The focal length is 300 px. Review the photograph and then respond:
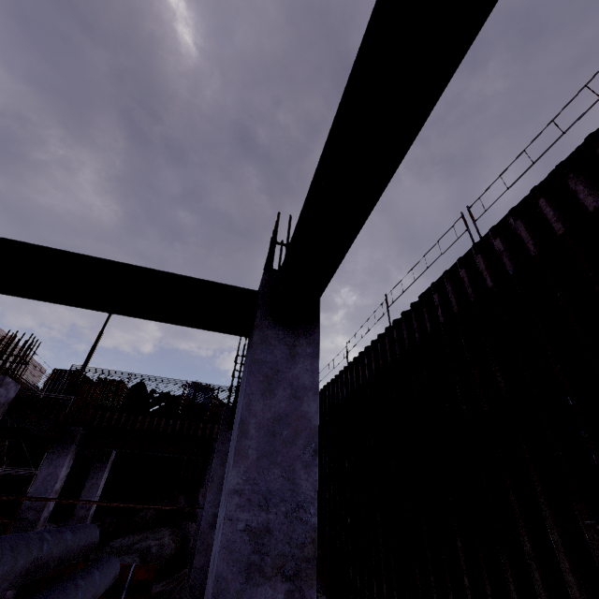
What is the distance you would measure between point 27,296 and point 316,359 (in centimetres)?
262

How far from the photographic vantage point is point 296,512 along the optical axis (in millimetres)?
1964

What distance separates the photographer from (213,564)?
1867 millimetres

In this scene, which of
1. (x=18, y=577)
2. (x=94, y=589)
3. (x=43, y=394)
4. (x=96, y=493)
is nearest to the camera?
(x=18, y=577)

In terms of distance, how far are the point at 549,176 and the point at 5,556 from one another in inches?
513

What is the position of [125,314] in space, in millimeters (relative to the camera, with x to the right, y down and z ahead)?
(-1642, 146, 2832)

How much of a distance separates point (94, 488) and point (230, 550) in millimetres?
15720

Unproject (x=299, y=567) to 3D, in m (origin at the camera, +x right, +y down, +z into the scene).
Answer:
(0.00, 1.62, 1.81)

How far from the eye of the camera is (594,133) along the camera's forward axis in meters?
4.72

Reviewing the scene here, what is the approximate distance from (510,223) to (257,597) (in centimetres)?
705

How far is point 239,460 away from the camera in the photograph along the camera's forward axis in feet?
6.68

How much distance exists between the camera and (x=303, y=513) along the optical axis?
197cm

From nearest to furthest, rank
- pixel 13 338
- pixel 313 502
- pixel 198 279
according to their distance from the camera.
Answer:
pixel 313 502 < pixel 198 279 < pixel 13 338

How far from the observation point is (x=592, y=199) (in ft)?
14.9

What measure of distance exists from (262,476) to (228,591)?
577mm

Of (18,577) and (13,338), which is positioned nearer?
(18,577)

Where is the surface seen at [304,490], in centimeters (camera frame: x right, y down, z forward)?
(4, 131, 204)

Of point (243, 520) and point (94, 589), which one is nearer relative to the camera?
point (243, 520)

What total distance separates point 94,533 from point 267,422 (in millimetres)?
8239

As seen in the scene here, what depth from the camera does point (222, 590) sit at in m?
1.67

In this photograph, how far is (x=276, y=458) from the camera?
2.11 metres

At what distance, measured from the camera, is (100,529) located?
1546 centimetres
